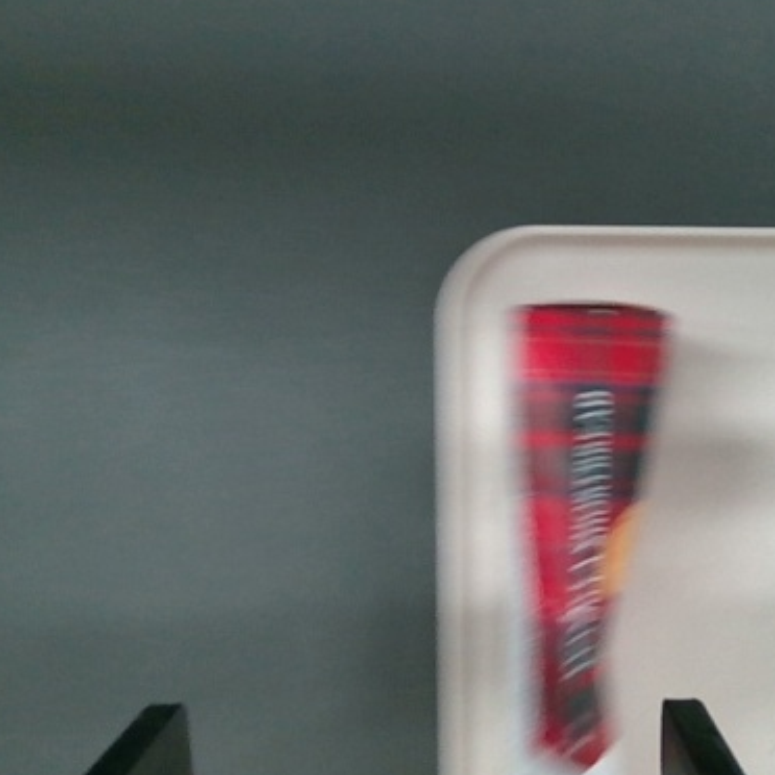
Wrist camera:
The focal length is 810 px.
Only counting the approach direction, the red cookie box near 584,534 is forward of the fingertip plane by 0.043 metres.
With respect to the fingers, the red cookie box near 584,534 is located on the right.
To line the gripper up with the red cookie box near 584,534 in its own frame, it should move 0.039 metres right and 0.025 metres up.
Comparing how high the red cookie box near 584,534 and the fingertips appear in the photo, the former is higher.
